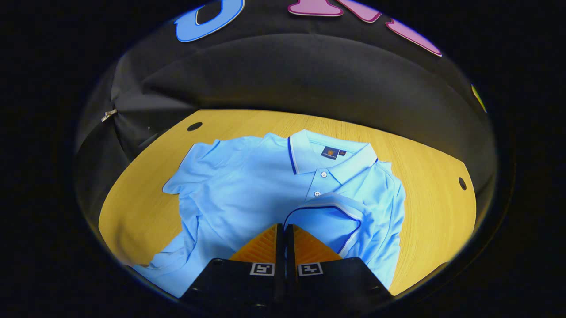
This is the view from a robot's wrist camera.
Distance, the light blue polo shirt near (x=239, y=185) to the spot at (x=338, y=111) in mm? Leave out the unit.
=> 305
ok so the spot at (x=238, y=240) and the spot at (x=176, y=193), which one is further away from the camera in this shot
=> spot at (x=176, y=193)
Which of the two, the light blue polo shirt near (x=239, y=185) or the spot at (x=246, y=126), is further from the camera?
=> spot at (x=246, y=126)
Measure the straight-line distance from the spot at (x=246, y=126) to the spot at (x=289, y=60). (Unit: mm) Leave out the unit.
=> 212
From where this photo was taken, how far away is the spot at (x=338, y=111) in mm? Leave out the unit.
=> 324
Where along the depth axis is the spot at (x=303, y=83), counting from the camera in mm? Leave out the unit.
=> 286
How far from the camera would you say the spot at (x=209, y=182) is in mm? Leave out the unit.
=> 202
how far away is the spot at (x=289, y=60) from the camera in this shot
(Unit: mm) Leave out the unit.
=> 237
